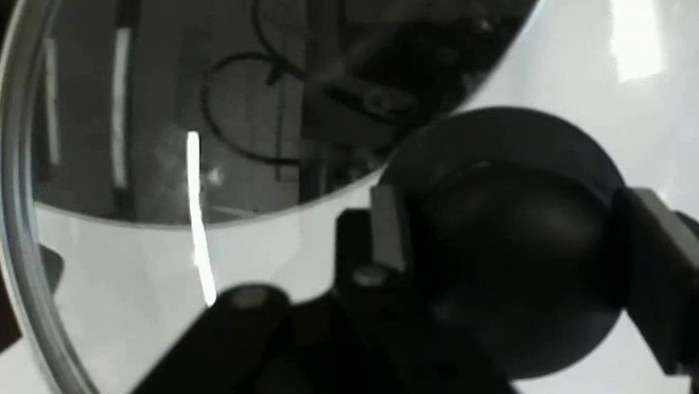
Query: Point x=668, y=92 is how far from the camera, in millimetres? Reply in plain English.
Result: Looks like 361 millimeters.
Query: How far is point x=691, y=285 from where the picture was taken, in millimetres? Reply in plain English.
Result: It's 133 millimeters away.
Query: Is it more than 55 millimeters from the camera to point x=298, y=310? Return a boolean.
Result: true
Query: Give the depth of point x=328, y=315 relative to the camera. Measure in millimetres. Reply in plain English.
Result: That's 126 millimeters.
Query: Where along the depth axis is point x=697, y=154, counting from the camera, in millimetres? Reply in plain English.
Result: Looks like 370 millimeters.
